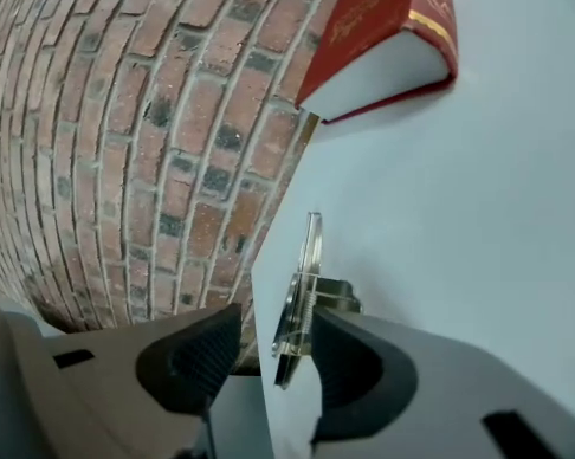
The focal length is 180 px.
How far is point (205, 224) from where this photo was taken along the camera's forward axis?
28.4 cm

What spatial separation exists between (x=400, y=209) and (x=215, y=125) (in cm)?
24.9

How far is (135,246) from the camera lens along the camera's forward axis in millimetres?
268

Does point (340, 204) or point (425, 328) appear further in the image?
point (340, 204)

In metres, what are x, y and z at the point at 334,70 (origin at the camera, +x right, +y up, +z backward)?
(0.039, 0.125, -0.110)

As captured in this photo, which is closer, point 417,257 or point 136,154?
point 417,257

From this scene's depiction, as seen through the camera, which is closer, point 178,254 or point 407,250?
point 407,250

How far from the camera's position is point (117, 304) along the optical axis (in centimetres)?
31.6

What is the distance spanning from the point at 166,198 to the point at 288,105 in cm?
23.8

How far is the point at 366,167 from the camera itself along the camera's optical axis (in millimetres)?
133

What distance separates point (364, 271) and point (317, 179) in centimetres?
12.5

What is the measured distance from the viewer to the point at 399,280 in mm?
88

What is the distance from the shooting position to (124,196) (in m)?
0.225

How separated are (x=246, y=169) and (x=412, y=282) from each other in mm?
250

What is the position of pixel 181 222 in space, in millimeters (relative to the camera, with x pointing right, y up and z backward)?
(-179, 10, -273)

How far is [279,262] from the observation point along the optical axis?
0.239m

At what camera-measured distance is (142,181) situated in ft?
0.737
